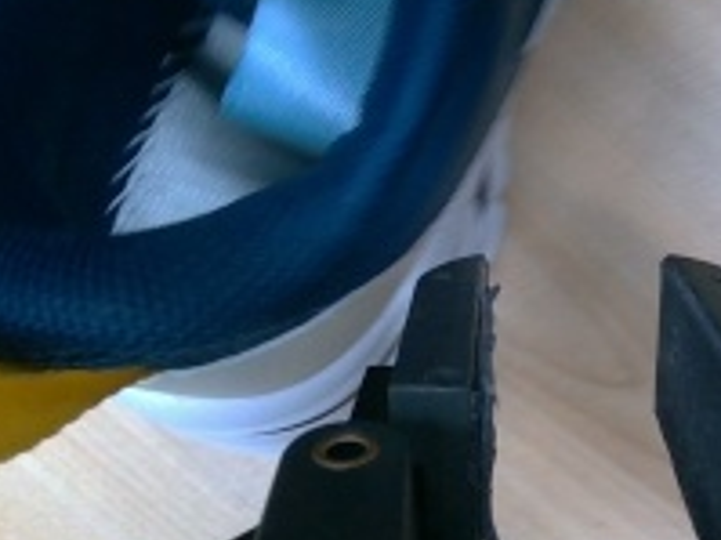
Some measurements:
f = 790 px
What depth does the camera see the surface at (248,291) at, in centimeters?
9.8 cm
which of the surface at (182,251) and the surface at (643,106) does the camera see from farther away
the surface at (643,106)
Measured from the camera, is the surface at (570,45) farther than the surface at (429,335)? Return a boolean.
true
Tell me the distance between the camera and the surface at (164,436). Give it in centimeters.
18.2 cm
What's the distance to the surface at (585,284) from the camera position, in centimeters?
16.3 cm
